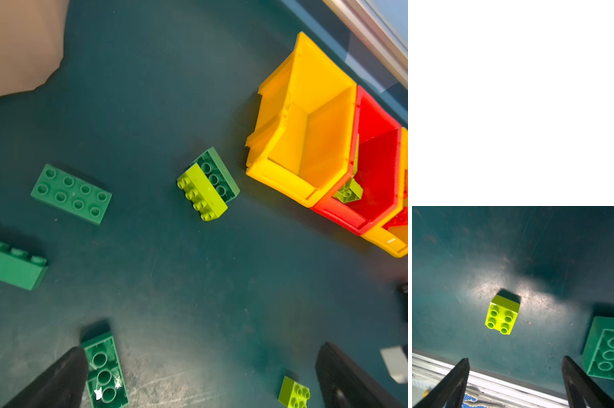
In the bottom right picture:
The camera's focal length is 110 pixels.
To line up with the dark green lego near (x=611, y=349), the gripper must shift right.
Distance from the claw tips to the small lime lego near (x=502, y=317) is estimated at 2 inches.
